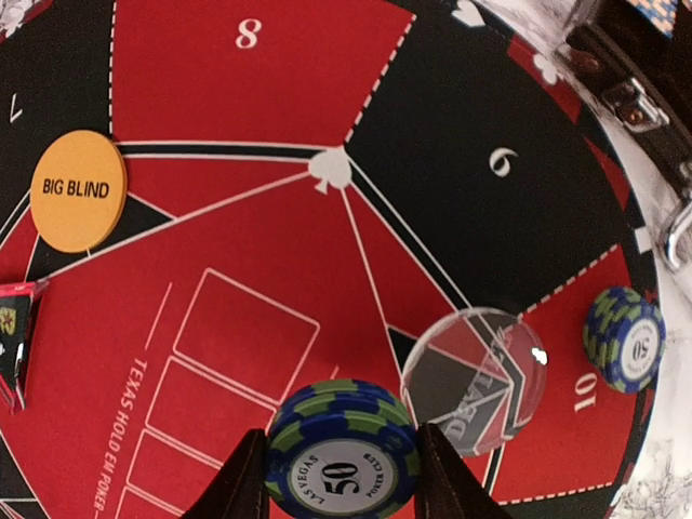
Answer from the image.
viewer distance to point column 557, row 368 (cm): 14.0
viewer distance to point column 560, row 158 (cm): 13.6
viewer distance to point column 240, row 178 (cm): 12.8
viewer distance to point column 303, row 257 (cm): 13.0
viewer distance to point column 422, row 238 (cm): 13.3
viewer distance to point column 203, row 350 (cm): 12.9
